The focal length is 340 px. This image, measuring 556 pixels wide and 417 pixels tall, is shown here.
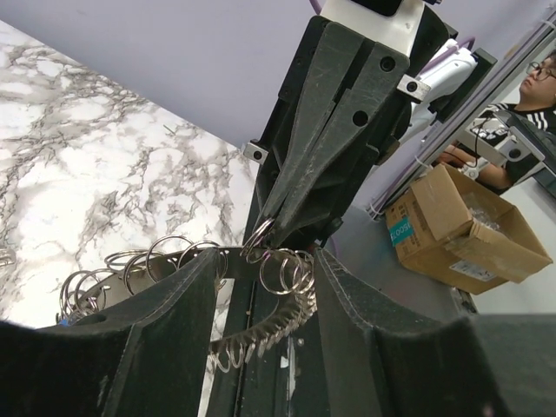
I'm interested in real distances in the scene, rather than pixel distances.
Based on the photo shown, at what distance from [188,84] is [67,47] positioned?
0.258 metres

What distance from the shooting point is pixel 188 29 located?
675 mm

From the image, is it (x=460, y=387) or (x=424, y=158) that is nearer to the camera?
(x=460, y=387)

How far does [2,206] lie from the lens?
0.393m

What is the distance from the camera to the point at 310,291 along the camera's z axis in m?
0.163

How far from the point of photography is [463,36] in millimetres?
656

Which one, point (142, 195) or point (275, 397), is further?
point (142, 195)

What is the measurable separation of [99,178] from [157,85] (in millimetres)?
337

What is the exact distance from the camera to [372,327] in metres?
0.065

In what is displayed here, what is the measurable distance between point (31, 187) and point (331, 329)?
1.556 ft

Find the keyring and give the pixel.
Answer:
(301,276)

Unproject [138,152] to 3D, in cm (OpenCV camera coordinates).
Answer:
(-24.5, -10.4, 58.6)

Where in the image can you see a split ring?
(257, 241)

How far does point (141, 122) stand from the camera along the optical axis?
2.129 feet

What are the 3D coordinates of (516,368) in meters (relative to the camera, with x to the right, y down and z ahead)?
(0.021, 0.014, 0.030)

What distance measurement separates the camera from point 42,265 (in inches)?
14.61

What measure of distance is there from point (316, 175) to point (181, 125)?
62.0 cm

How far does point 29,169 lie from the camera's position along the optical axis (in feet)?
1.464

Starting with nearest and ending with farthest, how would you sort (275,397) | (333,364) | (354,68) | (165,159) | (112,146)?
(333,364) < (354,68) < (275,397) < (112,146) < (165,159)
